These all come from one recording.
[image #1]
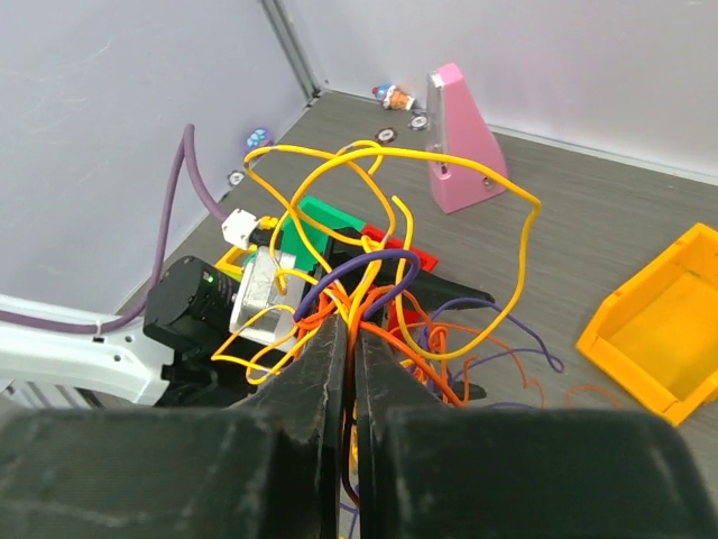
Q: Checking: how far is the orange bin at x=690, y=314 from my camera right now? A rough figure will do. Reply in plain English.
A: Maybe 0.53 meters.
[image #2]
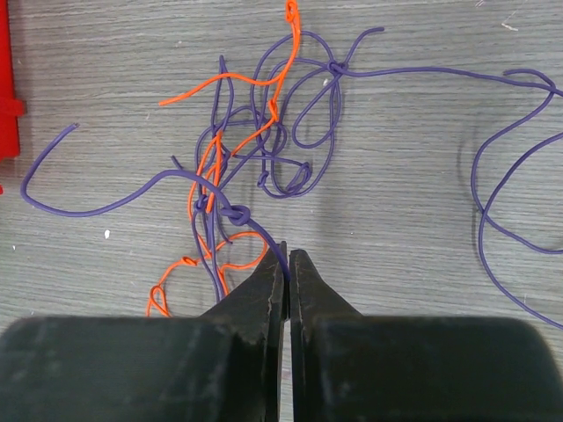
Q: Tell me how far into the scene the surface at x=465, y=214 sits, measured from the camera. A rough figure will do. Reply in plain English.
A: Its depth is about 0.20 meters.
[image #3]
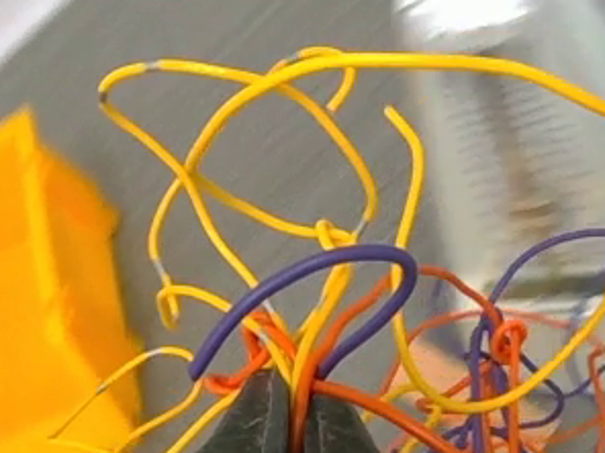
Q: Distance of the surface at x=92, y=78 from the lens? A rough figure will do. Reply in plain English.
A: I'd estimate 0.56 meters.
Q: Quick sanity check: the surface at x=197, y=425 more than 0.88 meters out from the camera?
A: no
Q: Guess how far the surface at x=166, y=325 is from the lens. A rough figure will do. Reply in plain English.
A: The depth is 0.45 meters.
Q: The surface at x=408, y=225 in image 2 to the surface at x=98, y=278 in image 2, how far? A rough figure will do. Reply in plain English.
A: Estimated: 0.21 meters.
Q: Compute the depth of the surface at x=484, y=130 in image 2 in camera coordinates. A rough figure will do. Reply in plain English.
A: Maybe 0.19 meters.
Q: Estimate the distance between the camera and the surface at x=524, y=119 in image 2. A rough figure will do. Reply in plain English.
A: Its depth is about 0.19 meters.
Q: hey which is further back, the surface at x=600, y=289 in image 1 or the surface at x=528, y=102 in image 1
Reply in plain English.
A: That would be the surface at x=528, y=102 in image 1.
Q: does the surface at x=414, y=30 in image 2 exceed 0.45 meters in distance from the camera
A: no
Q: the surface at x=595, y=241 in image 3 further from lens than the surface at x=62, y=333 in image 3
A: no
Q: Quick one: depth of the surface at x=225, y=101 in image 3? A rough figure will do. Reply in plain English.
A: 0.51 meters from the camera.
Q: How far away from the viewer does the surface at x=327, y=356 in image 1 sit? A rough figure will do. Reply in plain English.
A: 0.11 meters.
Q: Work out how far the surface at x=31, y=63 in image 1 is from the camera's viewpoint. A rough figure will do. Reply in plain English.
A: The camera is 0.67 meters from the surface at x=31, y=63 in image 1.
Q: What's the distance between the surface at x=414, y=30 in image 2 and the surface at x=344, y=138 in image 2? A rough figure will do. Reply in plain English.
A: The distance is about 0.07 meters.
